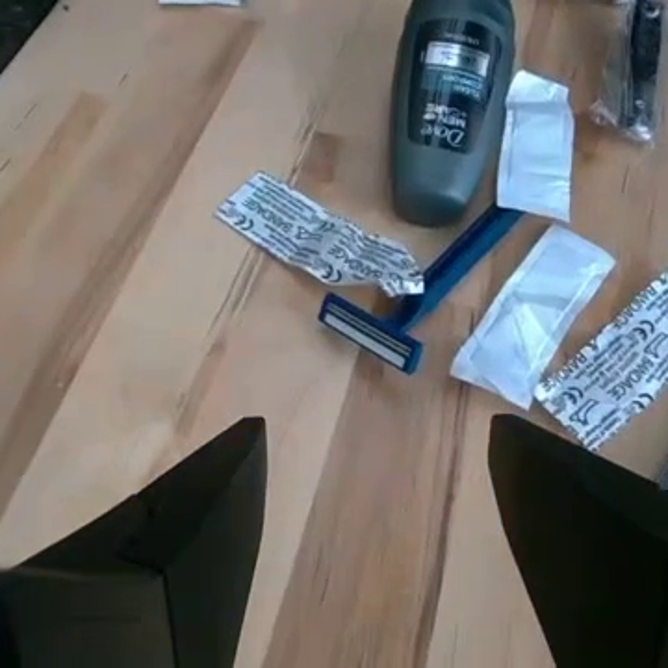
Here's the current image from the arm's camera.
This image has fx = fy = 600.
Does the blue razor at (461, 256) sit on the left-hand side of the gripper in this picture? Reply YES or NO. NO
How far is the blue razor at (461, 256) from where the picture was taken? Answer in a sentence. Measured from the camera, the blue razor at (461, 256) is 22.0 centimeters away.
